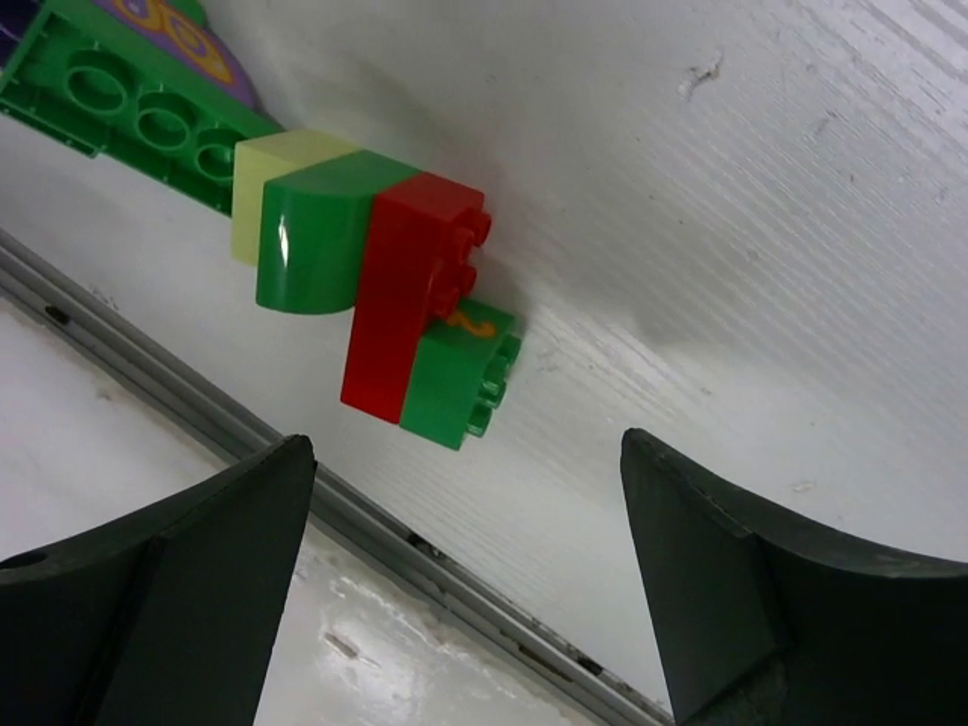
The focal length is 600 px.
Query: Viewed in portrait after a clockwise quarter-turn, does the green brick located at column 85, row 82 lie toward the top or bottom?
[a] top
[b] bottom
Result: a
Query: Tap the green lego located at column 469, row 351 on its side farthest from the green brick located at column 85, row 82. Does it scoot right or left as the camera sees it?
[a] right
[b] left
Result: b
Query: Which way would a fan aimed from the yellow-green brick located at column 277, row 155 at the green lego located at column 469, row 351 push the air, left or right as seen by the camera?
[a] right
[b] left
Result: a
